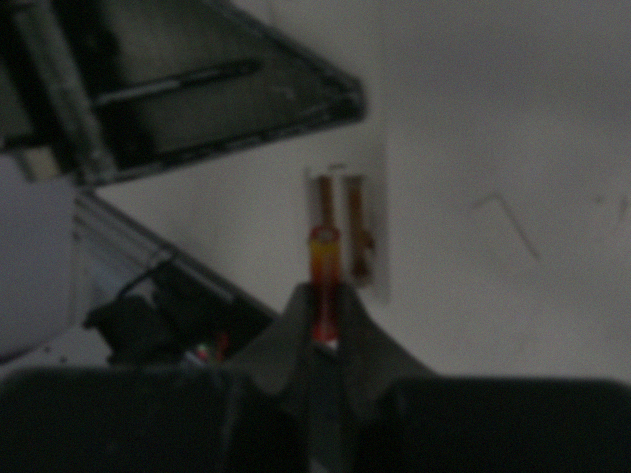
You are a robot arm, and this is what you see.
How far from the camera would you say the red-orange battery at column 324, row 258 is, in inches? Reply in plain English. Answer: Approximately 5.2 inches.
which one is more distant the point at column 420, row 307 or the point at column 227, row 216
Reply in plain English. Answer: I think the point at column 227, row 216.
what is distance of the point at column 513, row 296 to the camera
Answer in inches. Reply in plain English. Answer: Maybe 13.4 inches.
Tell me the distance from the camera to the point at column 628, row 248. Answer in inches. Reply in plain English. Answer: Close to 11.4 inches.
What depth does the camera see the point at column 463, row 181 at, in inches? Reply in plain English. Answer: 13.7 inches, roughly.
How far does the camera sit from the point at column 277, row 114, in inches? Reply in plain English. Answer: About 5.5 inches.
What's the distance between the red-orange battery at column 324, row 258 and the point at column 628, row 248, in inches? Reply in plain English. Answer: That's roughly 10.7 inches.
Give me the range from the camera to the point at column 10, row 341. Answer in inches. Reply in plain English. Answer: Somewhere near 28.1 inches.
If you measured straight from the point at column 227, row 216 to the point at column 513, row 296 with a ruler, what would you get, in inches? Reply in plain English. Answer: Best guess: 12.7 inches.
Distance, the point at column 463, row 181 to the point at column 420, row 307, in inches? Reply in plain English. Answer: It comes to 4.8 inches.
